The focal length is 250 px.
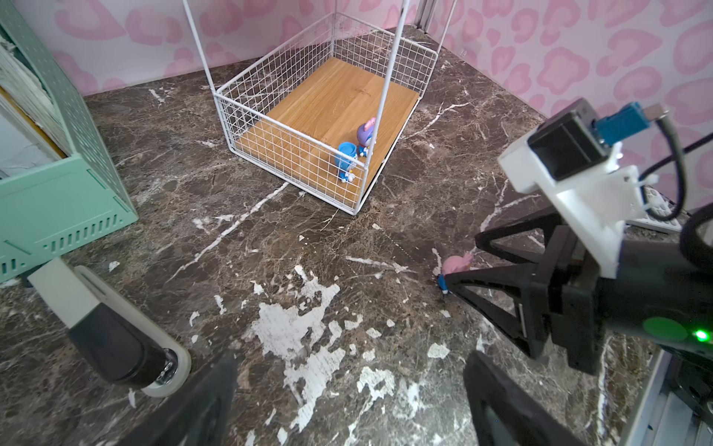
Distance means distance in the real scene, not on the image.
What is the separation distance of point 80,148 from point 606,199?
1.312ft

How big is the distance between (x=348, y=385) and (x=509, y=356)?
0.567 ft

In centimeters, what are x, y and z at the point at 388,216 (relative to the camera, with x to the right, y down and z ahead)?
(5.3, -0.7, 33.2)

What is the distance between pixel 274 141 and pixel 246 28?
28.0 centimetres

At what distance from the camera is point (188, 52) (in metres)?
0.444

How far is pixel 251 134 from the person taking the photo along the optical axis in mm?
356

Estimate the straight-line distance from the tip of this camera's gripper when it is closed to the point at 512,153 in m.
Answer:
0.148

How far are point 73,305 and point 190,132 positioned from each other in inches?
9.81

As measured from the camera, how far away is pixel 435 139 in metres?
0.428

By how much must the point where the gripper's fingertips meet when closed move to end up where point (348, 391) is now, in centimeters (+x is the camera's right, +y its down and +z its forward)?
(0.0, 9.3, 13.0)

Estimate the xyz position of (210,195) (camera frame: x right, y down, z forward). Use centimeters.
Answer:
(-17.1, -3.0, 31.0)

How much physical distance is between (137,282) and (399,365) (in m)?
0.269

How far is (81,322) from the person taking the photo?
0.590 ft

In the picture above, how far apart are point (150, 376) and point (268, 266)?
12.4 cm

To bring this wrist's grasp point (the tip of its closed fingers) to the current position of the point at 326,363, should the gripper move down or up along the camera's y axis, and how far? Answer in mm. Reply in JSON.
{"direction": "down", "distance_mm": 74}

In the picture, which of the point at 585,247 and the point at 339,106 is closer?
the point at 585,247

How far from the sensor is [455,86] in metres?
0.532

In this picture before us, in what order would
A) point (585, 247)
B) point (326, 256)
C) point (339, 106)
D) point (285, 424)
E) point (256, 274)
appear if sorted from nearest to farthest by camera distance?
point (585, 247), point (285, 424), point (256, 274), point (326, 256), point (339, 106)

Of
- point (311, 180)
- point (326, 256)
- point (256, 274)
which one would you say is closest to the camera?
point (256, 274)

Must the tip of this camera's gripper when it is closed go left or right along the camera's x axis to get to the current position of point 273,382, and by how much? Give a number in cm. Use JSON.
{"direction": "left", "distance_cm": 6.7}

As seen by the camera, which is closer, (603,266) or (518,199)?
(603,266)

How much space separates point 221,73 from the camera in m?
0.444

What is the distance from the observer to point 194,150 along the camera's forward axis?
344mm

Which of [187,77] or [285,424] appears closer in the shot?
[285,424]

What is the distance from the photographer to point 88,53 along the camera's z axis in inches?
14.50

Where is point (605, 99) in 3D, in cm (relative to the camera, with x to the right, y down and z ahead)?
(52.2, -23.3, 50.7)

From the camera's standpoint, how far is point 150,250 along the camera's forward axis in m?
0.265
